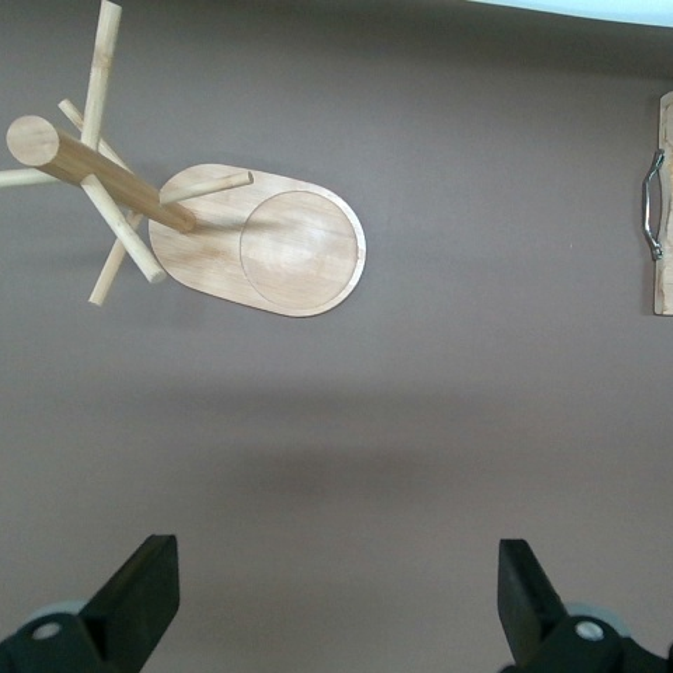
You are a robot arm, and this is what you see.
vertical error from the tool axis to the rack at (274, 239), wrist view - Up by 13.3 centimetres.
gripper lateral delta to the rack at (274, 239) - Left by 9.3 centimetres.
